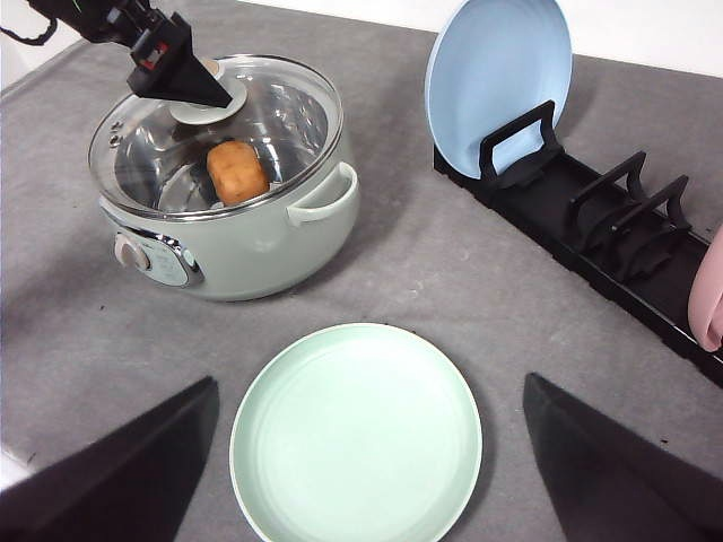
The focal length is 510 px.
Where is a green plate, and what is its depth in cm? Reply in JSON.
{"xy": [357, 434], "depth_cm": 42.7}
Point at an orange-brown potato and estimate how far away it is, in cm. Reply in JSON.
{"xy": [237, 174], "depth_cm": 50.6}
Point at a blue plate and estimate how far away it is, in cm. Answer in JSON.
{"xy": [501, 61], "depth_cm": 55.8}
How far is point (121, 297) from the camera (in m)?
0.547
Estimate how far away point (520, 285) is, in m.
0.513
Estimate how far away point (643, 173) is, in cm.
59.2
